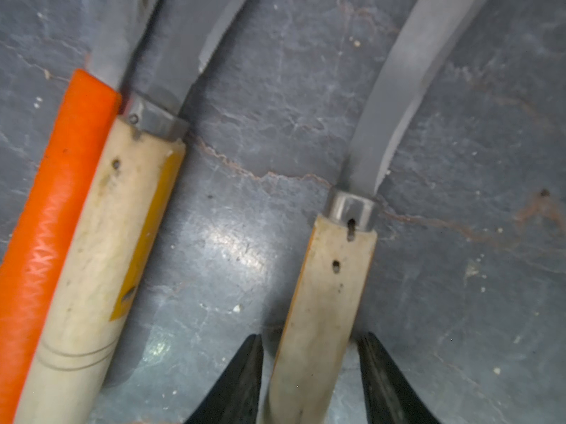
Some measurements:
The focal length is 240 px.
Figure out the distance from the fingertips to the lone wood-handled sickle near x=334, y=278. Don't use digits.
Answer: four centimetres
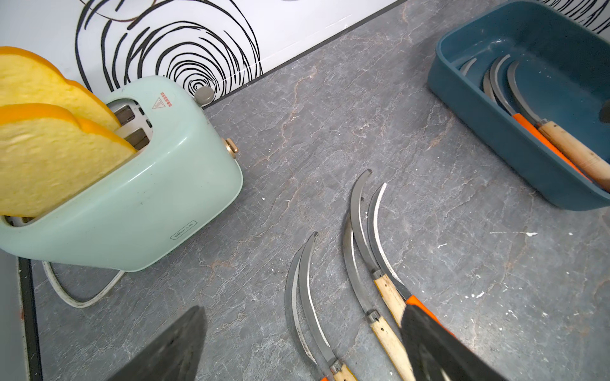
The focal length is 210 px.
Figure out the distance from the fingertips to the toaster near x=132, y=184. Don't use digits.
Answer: twenty-two centimetres
